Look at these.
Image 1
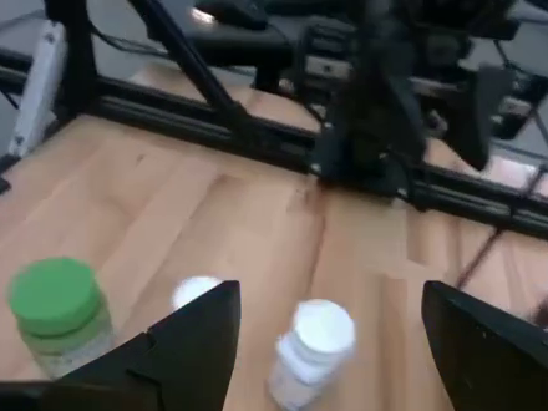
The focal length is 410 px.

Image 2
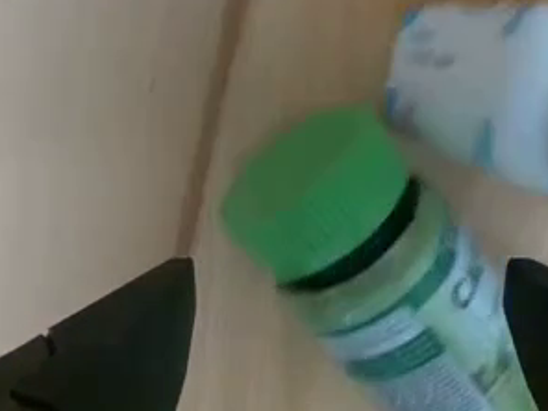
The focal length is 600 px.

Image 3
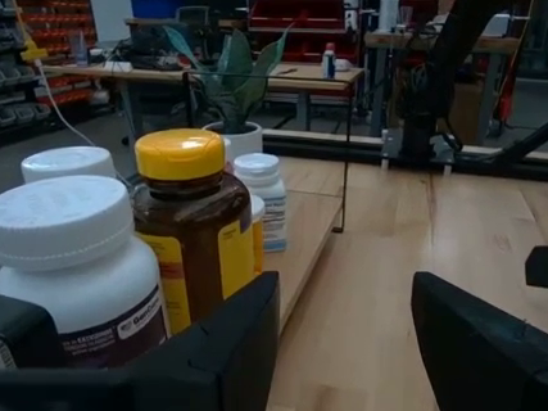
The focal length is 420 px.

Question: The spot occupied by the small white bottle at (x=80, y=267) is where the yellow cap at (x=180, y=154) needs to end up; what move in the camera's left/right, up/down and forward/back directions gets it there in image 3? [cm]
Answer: 2.3 to the left; 5.1 down; 4.9 back

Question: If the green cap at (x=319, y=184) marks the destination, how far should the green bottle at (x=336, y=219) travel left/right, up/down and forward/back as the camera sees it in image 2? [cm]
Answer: 0.4 to the left; 0.8 up; 0.1 forward

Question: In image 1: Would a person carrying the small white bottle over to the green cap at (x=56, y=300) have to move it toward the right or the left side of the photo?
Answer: left

